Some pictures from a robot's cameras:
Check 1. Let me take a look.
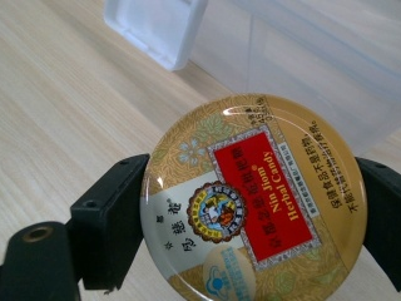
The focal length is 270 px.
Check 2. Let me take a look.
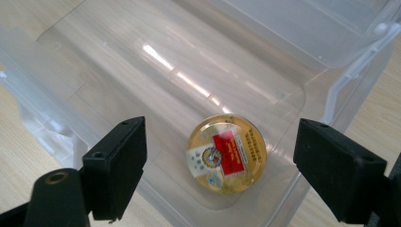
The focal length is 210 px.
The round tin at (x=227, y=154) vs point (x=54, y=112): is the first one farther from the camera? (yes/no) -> Yes.
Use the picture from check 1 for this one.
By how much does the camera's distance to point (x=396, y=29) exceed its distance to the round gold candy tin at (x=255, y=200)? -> 15.3 centimetres.
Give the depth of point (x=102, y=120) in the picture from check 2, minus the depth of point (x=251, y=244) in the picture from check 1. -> 15.9 centimetres.
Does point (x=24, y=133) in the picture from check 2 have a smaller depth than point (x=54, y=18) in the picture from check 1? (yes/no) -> Yes.
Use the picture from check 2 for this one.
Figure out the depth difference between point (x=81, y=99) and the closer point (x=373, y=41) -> 13.0 centimetres.
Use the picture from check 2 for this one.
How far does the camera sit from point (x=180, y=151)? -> 21.7 centimetres.
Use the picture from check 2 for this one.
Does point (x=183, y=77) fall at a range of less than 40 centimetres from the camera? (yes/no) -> Yes.
